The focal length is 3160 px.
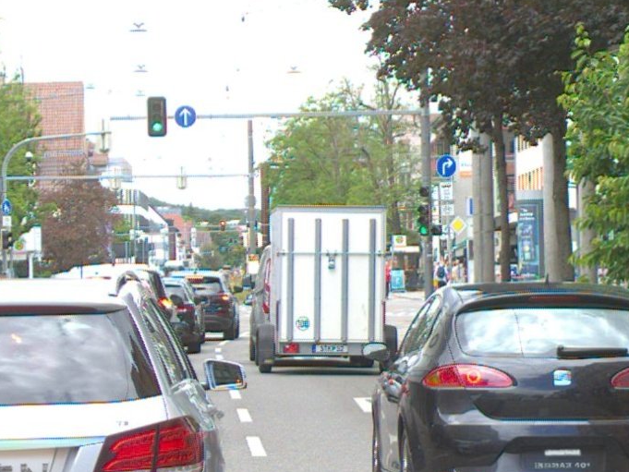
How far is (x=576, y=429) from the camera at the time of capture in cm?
1746

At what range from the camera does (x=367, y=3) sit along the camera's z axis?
53.3m

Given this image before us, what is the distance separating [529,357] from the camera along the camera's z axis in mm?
17791

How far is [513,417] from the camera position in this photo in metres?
17.5

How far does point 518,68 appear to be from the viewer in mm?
41539

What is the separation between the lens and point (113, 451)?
11.5 m

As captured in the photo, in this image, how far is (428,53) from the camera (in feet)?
173

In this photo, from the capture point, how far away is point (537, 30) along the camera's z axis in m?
41.3

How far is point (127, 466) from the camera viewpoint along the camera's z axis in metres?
11.3
